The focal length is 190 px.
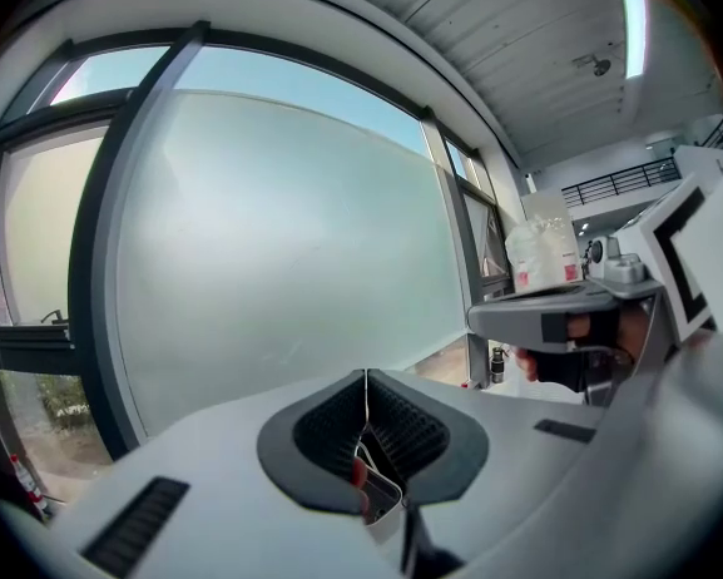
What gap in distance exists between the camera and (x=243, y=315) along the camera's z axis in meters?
0.492

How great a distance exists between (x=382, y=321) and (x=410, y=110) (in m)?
1.623

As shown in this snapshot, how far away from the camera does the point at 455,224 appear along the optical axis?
46.06 inches

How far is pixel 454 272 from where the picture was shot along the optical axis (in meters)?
1.140

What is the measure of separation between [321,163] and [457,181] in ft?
3.357

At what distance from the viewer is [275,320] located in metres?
0.541

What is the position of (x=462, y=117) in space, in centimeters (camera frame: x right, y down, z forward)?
(98.0, -163.8, 127.7)

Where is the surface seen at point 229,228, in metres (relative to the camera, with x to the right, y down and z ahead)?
(-0.395, -0.179, 0.483)

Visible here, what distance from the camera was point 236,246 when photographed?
492 mm

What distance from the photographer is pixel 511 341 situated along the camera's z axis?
105 millimetres

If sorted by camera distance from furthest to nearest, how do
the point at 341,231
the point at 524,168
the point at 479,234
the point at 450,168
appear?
the point at 524,168 → the point at 479,234 → the point at 450,168 → the point at 341,231

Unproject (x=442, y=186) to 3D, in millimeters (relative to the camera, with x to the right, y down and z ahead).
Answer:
(590, -742, 1192)

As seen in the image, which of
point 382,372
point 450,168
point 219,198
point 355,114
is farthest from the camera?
point 450,168

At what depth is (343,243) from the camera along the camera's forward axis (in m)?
0.702

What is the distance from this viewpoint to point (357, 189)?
2.508 ft

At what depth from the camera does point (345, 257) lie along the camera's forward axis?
699mm

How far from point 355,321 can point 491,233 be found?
1804 millimetres

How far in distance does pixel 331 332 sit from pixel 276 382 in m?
0.240

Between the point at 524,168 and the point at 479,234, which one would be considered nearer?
the point at 479,234

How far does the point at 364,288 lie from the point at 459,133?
2094mm

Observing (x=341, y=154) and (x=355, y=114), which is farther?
(x=355, y=114)

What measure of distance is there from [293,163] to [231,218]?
0.322m

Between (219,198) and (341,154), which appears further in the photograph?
(341,154)
